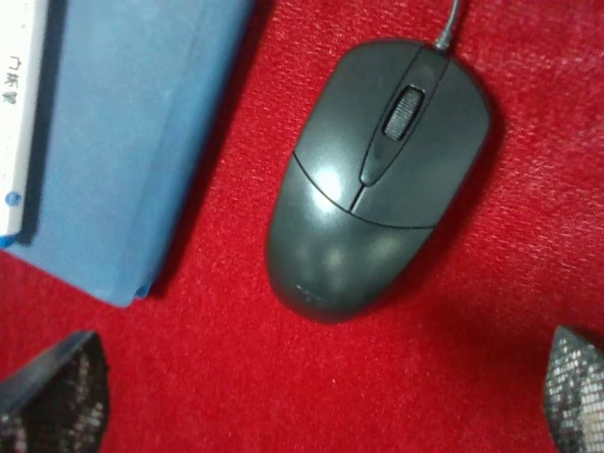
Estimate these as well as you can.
Question: how far is the mouse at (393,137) off the gripper centerline, left or right?
Answer: Roughly 0.029 meters right.

Question: Is the pen or the notebook cover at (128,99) nearer my end effector?
Answer: It's the notebook cover.

Question: From the camera, how far is the mouse?
Answer: The mouse sits about 0.189 meters away.

Question: Looking through the wrist camera, do I go up or down to face the mouse head-on?
Answer: The answer is up.

